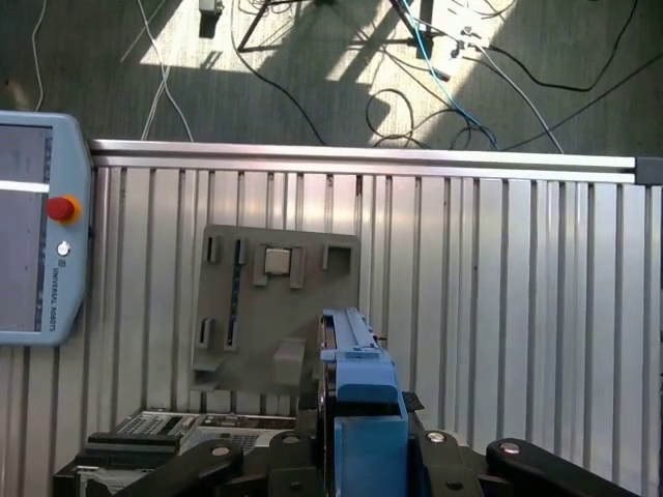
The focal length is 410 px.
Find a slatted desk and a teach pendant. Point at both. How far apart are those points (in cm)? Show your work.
Slatted desk: pixel (518, 312), depth ≈ 55.5 cm
Teach pendant: pixel (36, 238), depth ≈ 51.7 cm
Gap across the image ≈ 63.6 cm
Depth gap = 55.5 - 51.7 = 3.8 cm
Distance = √(gap across the image² + depth gap²) = √(63.6² + 3.8²) = 63.7 cm
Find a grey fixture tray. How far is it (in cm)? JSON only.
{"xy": [239, 343], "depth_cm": 53.9}
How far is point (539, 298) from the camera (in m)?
0.556
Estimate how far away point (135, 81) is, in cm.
140.5
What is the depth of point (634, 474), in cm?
55.2
